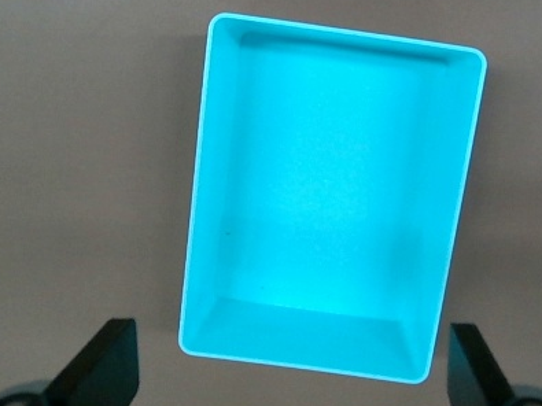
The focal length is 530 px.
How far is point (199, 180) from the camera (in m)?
0.479
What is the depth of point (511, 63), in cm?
54.5
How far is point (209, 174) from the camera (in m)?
0.504
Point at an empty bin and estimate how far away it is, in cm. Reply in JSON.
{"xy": [303, 339], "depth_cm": 53.4}
